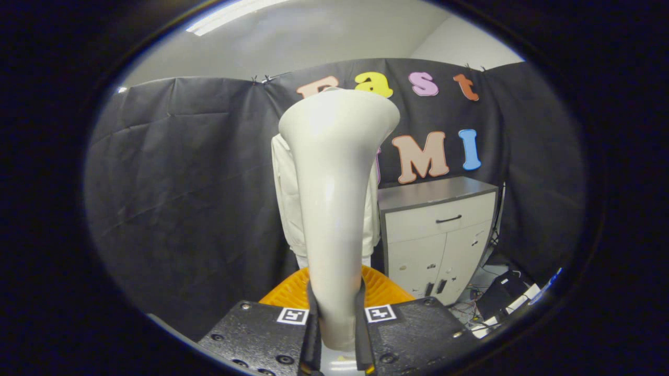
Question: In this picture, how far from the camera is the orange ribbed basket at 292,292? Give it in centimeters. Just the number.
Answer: 8.9

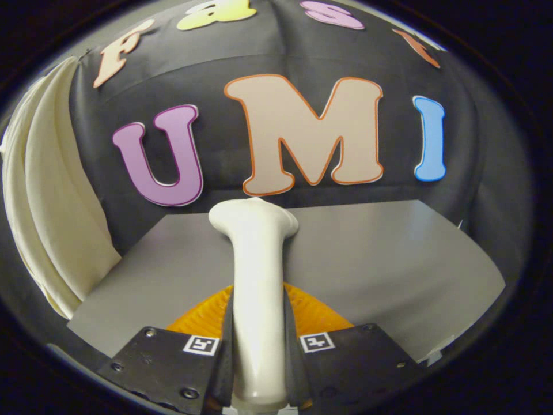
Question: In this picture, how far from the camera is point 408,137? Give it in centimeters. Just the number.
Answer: 37.4

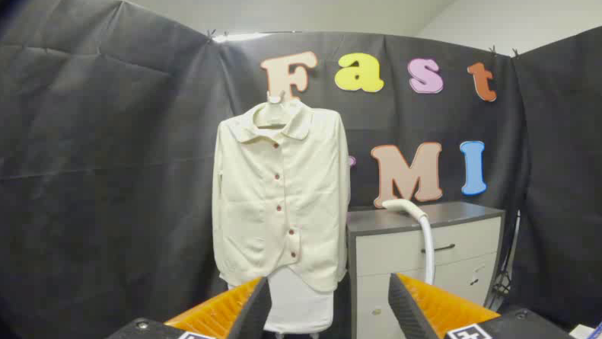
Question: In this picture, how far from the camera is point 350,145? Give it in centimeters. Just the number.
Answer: 107.3

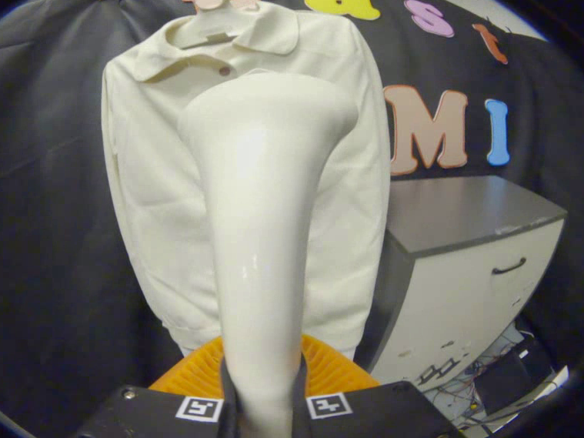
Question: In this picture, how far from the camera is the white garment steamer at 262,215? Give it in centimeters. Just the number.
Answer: 9.2

